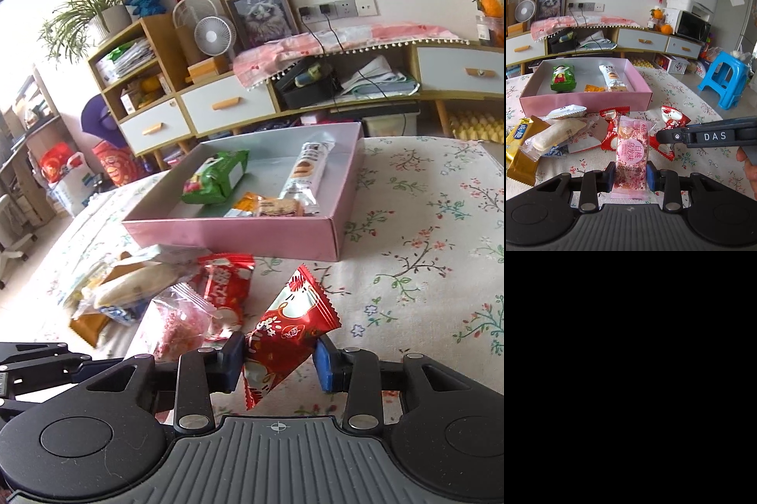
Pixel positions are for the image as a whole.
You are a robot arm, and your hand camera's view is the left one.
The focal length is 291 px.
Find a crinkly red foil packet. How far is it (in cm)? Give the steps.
Position in the image: (293, 328)
Edge pixels: (259, 320), (301, 363)
Apparent span = sqrt((301 - 259)**2 + (363 - 320)**2) = 60 px
Real span ~ 2.7 cm
Distance = focal length * real span / apparent span = 291 * 2.7 / 60 = 13.1 cm
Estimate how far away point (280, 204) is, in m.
0.250
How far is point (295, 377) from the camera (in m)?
0.173
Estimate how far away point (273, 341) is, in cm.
12.0
